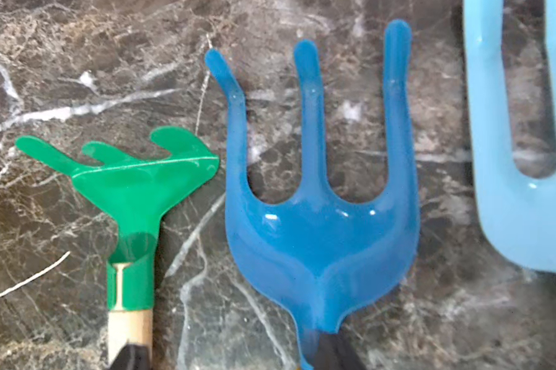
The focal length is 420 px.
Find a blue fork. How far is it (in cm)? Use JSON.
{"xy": [322, 250], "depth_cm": 15.2}
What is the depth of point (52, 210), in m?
0.20
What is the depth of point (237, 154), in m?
0.17
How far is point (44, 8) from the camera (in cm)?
22.1
